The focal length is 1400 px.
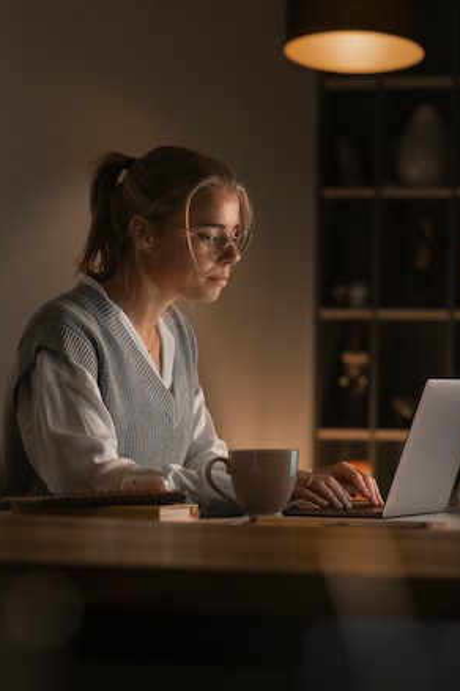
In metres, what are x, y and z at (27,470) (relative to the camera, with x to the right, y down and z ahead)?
(-0.34, 0.21, 2.34)

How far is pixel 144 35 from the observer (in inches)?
187

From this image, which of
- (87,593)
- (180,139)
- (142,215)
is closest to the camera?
(87,593)

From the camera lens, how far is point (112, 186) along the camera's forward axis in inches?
105

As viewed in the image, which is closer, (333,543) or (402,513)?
(333,543)

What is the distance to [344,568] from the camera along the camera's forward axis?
76 cm

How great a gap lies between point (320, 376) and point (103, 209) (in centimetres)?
282

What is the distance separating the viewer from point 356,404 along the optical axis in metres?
5.37

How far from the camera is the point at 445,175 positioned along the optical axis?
17.4 ft

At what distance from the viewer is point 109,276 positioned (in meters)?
2.57

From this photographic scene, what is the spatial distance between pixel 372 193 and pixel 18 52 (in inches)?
69.5

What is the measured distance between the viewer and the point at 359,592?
0.75 meters

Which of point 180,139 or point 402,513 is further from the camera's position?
point 180,139

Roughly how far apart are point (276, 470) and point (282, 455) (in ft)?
0.08

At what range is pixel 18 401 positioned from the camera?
2289 mm

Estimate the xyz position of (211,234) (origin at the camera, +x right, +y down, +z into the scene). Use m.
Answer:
(-0.03, -0.20, 2.58)

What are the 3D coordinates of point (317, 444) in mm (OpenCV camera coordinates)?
(338, 380, 5390)

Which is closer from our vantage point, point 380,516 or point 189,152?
point 380,516

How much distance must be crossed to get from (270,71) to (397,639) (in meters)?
4.78

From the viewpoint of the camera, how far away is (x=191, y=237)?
2.56 metres

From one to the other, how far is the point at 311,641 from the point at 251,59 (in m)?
4.71

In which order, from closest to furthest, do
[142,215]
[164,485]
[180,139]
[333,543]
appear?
[333,543] < [164,485] < [142,215] < [180,139]

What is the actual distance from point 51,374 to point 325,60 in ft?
7.69
